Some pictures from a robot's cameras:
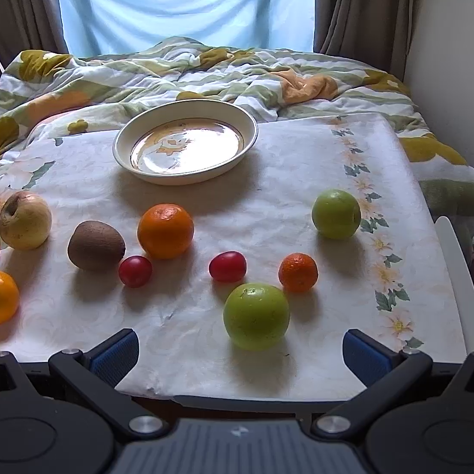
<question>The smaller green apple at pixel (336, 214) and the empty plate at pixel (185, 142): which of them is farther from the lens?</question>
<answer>The empty plate.</answer>
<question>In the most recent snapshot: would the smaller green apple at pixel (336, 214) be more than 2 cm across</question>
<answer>Yes.</answer>
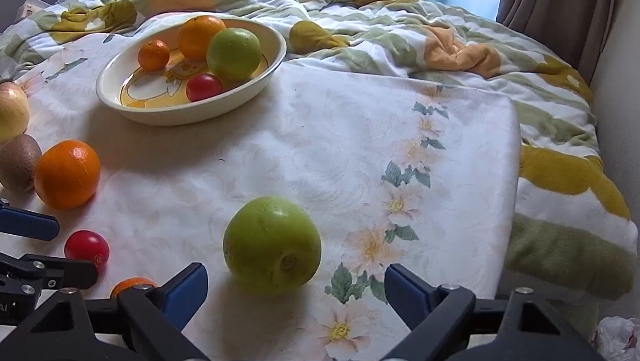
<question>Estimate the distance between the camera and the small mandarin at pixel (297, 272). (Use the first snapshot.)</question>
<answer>27.3 cm.</answer>
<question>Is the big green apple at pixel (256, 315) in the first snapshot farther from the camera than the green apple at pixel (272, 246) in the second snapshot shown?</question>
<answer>Yes.</answer>
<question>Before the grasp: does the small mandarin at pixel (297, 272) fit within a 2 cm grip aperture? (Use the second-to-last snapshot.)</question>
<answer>No.</answer>
